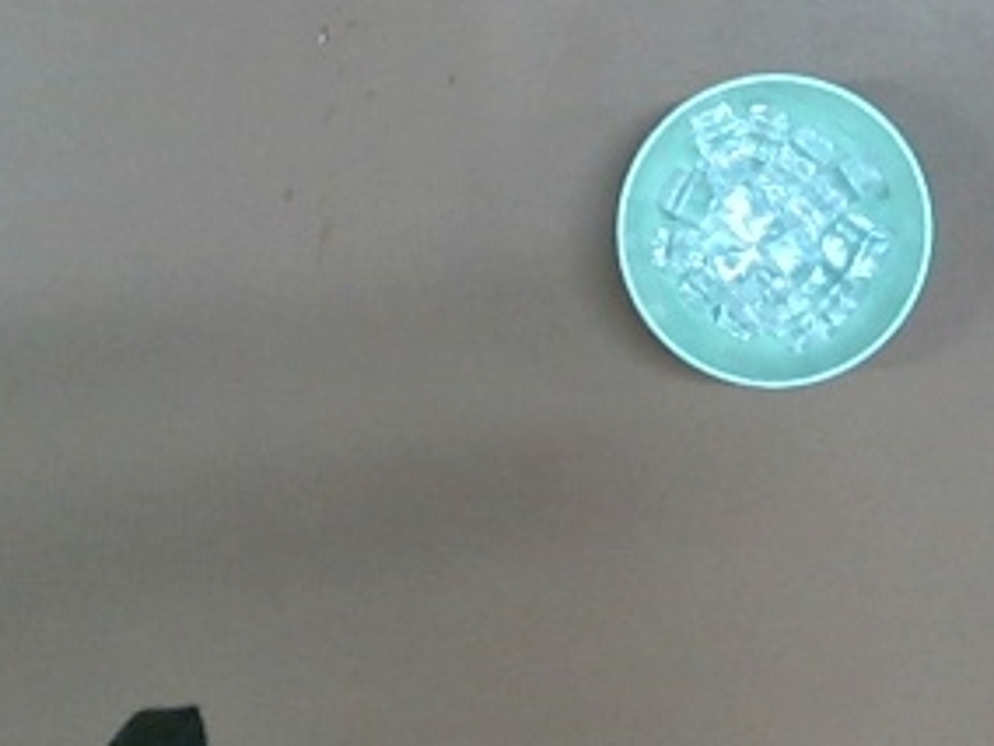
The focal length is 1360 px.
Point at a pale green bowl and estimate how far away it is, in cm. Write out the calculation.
Pixel: (764, 365)
Opposite edges: (617, 231), (932, 231)
Apparent size = 932 − 617 = 315 px
True size ≈ 13.7 cm
Depth = focal length × true size / apparent size = 1360 × 13.7 / 315 = 59.1 cm
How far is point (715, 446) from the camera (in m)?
0.64
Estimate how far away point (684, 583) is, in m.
0.65
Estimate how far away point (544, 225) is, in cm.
63.2
